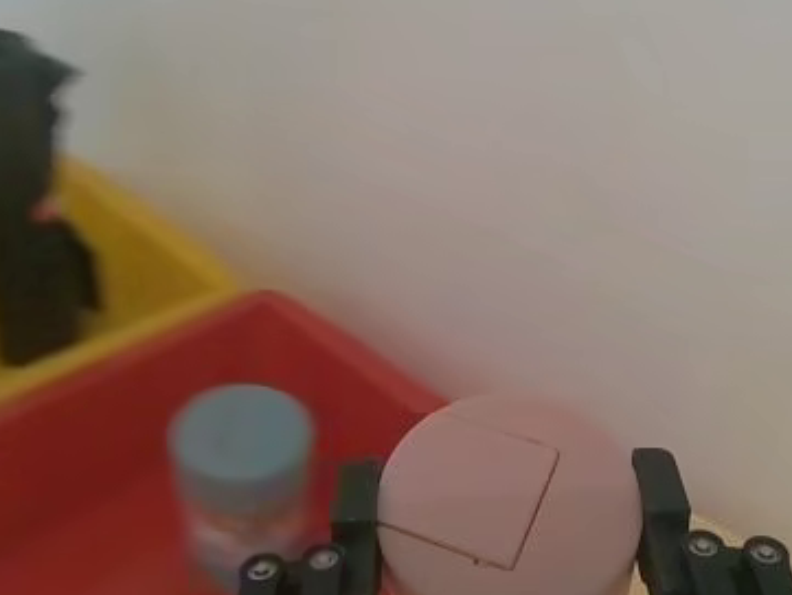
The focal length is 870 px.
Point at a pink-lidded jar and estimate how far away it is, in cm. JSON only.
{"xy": [503, 510], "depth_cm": 16.3}
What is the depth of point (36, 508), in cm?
35.1
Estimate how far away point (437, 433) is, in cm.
17.3
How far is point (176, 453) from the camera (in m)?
0.304
